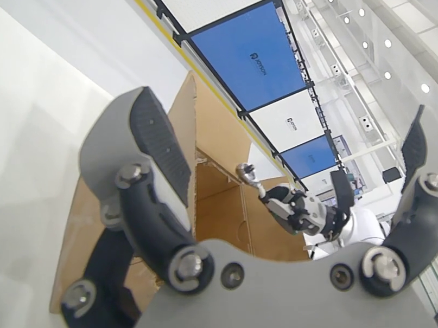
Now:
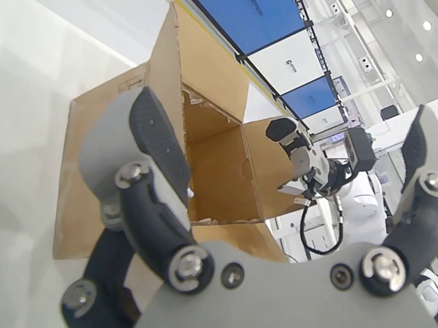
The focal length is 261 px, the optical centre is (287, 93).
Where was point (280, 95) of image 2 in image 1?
[280, 153]
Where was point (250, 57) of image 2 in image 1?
[252, 113]
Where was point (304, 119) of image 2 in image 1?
[303, 179]
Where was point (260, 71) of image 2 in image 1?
[261, 128]
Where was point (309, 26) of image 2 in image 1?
[310, 86]
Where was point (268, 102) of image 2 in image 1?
[267, 160]
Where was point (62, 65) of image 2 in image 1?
[82, 120]
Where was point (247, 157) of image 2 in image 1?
[244, 218]
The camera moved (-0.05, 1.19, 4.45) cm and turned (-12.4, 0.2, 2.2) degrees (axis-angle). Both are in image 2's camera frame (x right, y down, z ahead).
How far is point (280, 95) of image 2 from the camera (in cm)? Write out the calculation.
Same point in image 1: (280, 153)
Lens distortion: small
Without the rotation = (280, 153) rotated by (12.4, -0.2, -2.2) degrees = (280, 96)
Disparity in y = 96 - 95 = 1 px, too small to triangulate
Depth: about 474.1 cm
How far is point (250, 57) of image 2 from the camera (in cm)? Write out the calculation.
Same point in image 1: (252, 113)
Lens distortion: small
Without the rotation = (252, 113) rotated by (12.4, -0.2, -2.2) degrees = (251, 58)
Disparity in x = 251 - 250 = 1 px, too small to triangulate
Depth: about 370.3 cm
